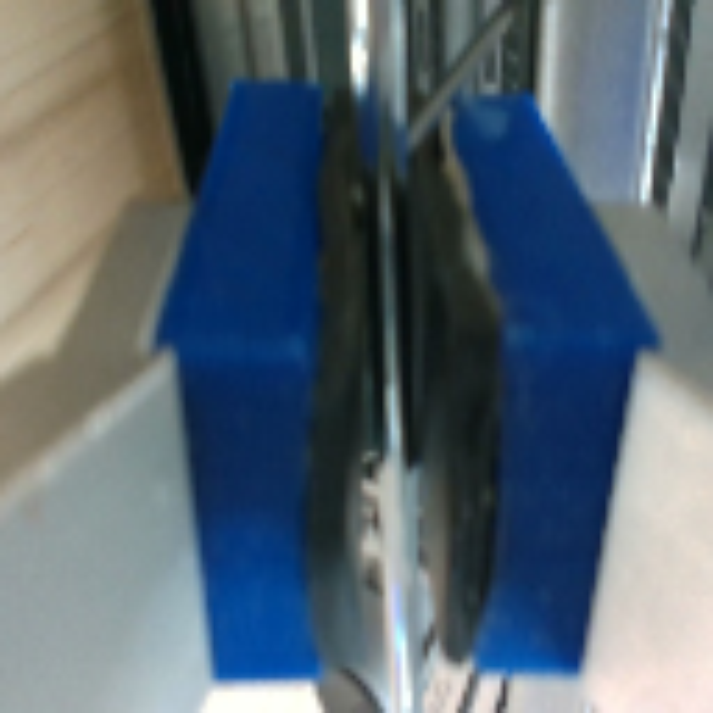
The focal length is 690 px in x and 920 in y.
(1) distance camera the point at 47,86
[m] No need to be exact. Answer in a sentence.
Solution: In camera coordinates, the point at 47,86 has a depth of 0.15 m.
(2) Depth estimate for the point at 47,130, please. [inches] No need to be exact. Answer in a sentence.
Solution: The point at 47,130 is at a depth of 6 in.
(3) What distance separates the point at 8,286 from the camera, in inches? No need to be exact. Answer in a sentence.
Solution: The depth of the point at 8,286 is 6 in.
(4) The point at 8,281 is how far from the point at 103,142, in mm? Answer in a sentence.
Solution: Going straight from the point at 103,142 to the point at 8,281 covers 33 mm.
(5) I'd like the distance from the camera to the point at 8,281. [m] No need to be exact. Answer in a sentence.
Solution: The point at 8,281 is at a depth of 0.14 m.
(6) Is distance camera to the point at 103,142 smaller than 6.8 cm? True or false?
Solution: false
